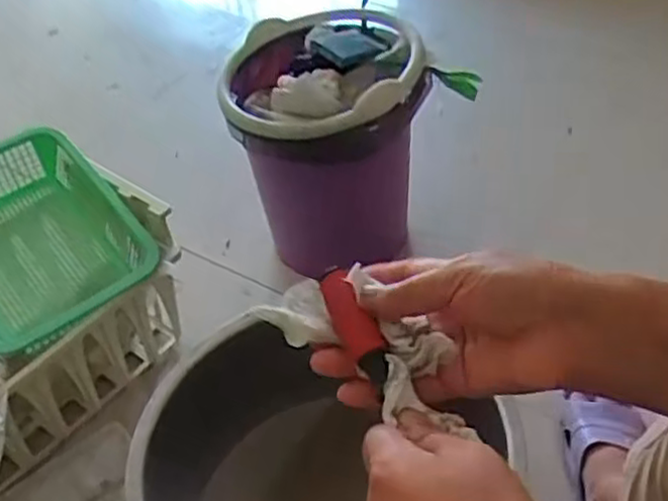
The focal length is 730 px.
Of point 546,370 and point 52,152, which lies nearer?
point 546,370

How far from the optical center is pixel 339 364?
0.399 meters

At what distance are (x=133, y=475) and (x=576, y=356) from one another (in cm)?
52.1

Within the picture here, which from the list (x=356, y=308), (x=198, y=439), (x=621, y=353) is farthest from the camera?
(x=198, y=439)

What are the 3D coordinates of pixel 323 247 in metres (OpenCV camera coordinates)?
(-0.015, -0.004, 1.116)

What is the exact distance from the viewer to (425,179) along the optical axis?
1.320 metres

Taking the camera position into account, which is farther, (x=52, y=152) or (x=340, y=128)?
(x=52, y=152)

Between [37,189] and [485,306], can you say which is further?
[37,189]

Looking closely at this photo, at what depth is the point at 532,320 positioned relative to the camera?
0.342 meters

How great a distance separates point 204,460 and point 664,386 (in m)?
0.759

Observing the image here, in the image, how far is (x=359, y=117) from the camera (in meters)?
0.863

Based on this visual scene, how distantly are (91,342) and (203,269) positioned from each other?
324mm

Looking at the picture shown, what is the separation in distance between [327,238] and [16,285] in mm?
434

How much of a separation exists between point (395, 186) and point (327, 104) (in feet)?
0.576

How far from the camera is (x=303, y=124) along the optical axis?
34.88 inches

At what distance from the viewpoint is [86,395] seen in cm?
93.4

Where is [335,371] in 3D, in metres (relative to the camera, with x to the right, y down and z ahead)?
(0.001, 0.066, 0.402)

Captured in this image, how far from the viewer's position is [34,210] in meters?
1.072

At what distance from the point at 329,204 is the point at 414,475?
2.407 ft

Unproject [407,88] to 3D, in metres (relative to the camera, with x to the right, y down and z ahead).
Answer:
(0.094, -0.206, 0.926)

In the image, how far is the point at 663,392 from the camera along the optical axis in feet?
1.093

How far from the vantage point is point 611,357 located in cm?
33.5

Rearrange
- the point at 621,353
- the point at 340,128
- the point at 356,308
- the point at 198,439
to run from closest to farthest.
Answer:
1. the point at 621,353
2. the point at 356,308
3. the point at 340,128
4. the point at 198,439
